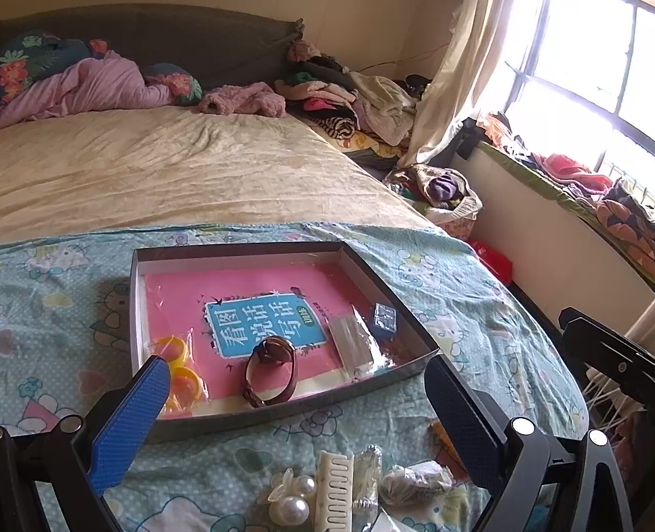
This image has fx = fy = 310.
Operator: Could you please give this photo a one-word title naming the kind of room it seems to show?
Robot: Bedroom
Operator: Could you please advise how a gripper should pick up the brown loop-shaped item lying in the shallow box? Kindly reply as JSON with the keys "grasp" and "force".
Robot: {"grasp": "pinch one side of the band and lift straight up", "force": "gentle"}
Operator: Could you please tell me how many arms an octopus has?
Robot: Eight arms
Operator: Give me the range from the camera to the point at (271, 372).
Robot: 286 mm
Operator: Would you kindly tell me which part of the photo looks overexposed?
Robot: The window at upper right
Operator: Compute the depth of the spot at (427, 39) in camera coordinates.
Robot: 1843 mm
